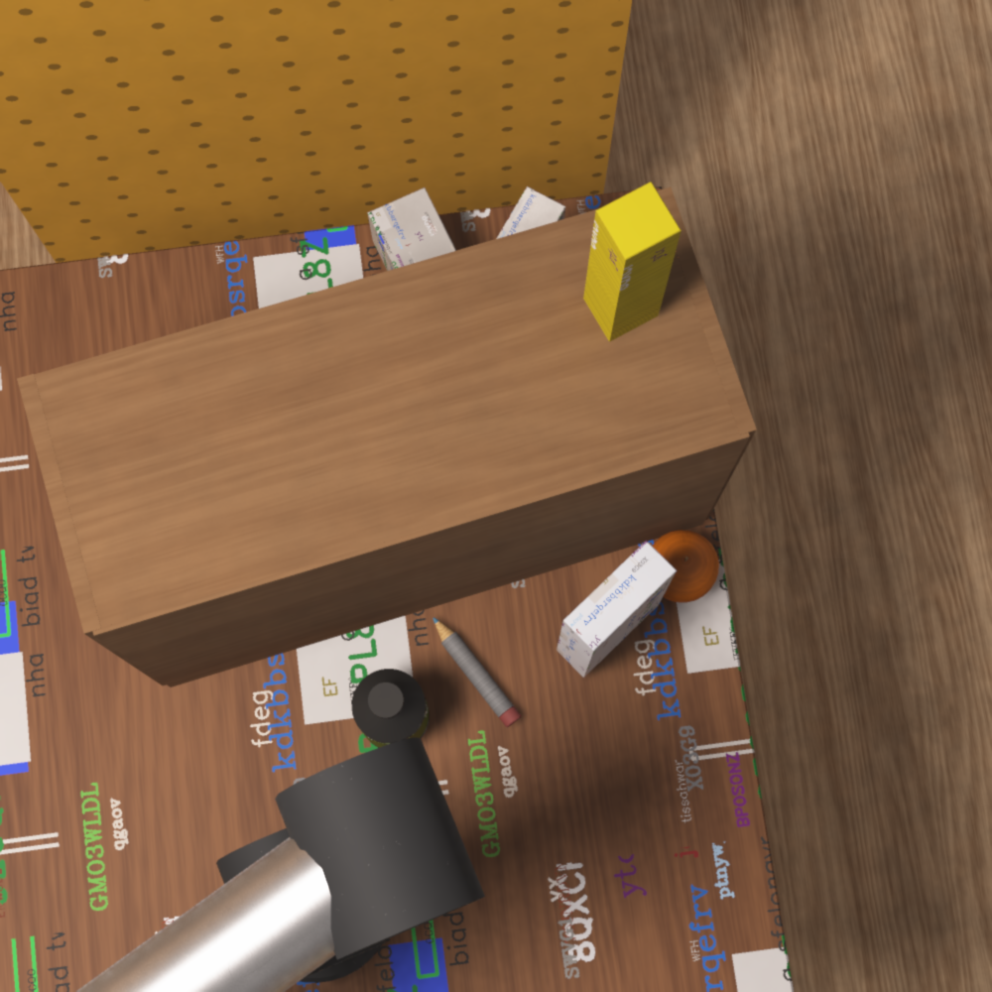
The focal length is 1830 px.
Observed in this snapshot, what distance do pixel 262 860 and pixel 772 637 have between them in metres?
1.41

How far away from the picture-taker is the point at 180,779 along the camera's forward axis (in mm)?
1673

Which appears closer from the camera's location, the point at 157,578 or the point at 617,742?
the point at 157,578

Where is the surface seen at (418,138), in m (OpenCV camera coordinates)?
(-0.093, -0.426, 2.178)

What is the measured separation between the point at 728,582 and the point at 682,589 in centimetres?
88.4

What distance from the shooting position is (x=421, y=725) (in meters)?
1.61

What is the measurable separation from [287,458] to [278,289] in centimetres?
41.8

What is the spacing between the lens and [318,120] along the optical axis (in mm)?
2094

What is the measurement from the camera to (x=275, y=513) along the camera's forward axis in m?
1.39

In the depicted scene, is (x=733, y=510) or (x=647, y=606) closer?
(x=647, y=606)

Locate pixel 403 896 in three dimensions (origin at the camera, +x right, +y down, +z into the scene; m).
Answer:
(-0.058, 0.252, 1.153)

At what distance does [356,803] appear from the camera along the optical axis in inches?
45.89

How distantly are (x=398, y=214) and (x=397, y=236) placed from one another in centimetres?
2.2

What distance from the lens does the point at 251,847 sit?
1455 mm

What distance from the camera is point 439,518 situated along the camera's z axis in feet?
4.56

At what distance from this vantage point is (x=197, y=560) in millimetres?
1383

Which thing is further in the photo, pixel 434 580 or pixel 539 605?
pixel 539 605

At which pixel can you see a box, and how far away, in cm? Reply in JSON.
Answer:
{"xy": [630, 261], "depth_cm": 124.9}
